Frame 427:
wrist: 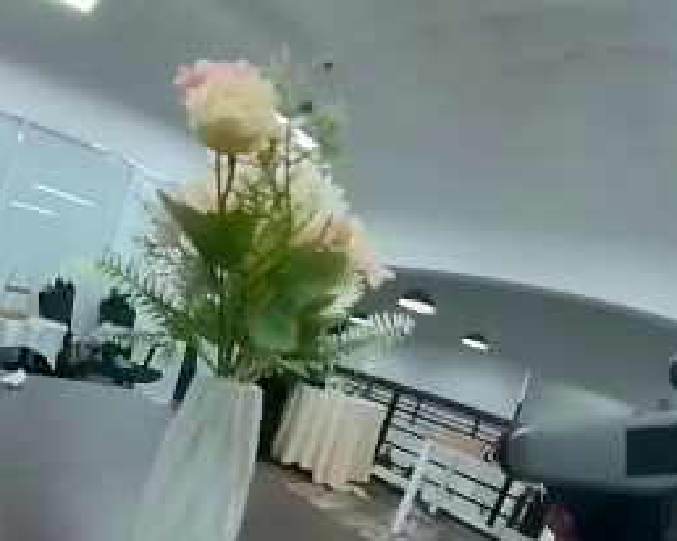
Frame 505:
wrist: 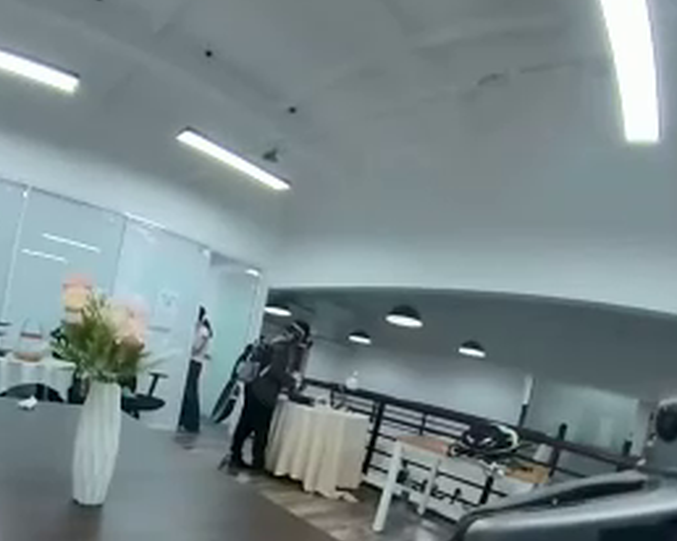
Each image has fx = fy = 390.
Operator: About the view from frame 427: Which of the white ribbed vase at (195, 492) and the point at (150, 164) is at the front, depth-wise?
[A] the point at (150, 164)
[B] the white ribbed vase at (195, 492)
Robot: B
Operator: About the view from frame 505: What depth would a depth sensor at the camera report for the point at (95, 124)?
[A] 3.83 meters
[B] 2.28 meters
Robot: A
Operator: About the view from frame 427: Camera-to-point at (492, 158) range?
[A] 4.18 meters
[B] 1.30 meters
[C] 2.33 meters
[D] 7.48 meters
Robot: A
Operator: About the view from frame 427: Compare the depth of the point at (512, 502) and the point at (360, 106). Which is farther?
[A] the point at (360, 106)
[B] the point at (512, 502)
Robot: A
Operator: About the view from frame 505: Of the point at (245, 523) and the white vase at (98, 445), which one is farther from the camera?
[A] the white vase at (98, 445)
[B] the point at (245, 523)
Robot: B
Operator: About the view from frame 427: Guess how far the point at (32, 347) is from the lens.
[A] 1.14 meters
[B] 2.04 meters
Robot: B
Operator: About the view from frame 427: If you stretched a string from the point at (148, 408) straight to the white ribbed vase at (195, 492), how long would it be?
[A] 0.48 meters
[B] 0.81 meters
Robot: B
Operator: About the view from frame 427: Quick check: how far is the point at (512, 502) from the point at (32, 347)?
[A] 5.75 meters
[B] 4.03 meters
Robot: B
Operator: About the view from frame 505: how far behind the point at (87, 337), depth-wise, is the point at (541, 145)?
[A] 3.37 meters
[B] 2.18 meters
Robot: A
